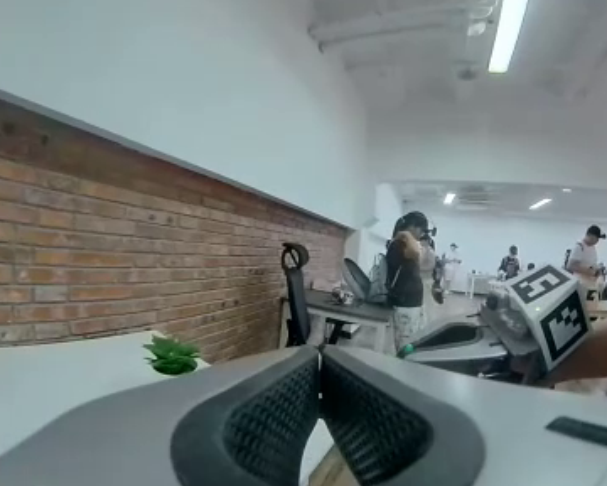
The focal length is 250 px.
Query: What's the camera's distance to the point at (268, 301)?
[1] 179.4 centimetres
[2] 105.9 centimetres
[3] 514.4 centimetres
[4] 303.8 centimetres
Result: 1
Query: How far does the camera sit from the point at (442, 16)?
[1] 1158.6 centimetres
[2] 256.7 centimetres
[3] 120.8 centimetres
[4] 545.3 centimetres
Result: 3
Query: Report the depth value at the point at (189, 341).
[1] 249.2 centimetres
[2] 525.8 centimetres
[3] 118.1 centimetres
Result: 3
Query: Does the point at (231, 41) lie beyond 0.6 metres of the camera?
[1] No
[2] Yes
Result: 2
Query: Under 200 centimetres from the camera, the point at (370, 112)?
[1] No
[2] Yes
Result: 1
